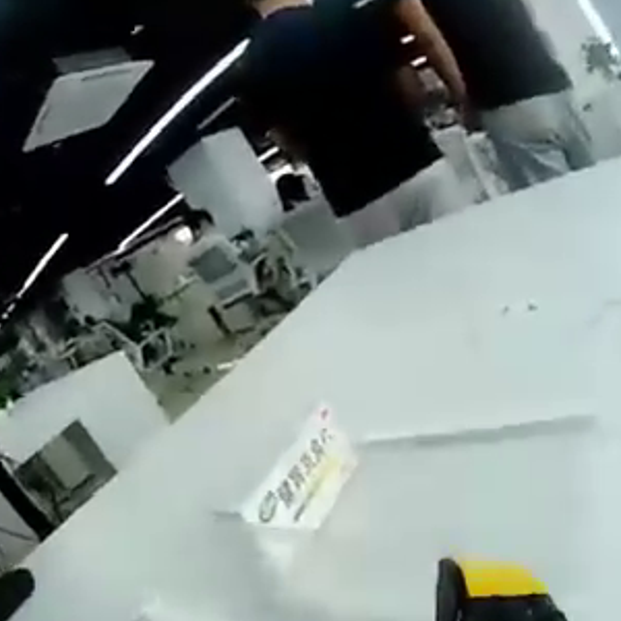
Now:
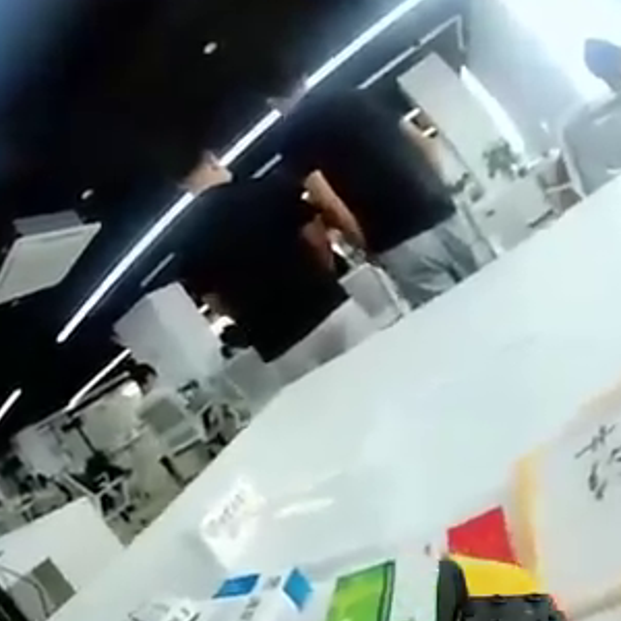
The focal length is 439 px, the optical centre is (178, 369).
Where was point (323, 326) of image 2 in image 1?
[409, 184]
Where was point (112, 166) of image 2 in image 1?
[166, 2]
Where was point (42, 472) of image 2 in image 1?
[90, 315]
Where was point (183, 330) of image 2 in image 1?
[239, 178]
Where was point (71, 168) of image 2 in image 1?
[118, 5]
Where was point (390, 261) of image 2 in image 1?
[496, 122]
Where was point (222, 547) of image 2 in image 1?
[277, 535]
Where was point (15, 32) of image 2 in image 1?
out of view
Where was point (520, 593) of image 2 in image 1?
on the gripper
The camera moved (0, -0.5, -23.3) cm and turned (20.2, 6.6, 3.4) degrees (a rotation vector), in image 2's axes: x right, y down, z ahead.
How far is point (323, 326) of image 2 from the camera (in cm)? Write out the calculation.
In image 1: (409, 184)
Lens distortion: too large to triangulate
Depth by eye ≈ 140.2 cm
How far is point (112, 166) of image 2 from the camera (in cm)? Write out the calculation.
In image 1: (166, 2)
Lens distortion: too large to triangulate
Depth by eye ≈ 343.8 cm
